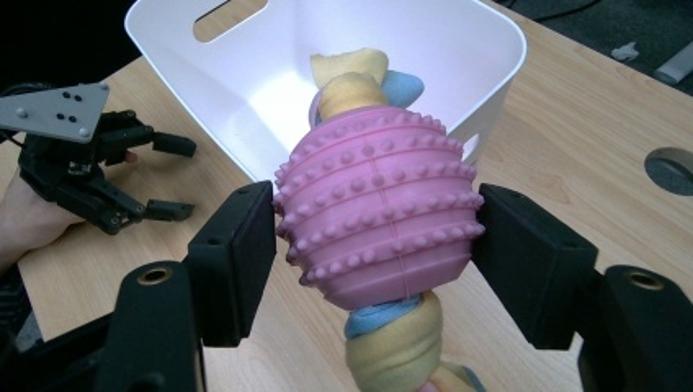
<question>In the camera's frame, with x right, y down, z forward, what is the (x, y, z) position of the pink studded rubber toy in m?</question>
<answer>(0.007, 0.002, 0.078)</answer>
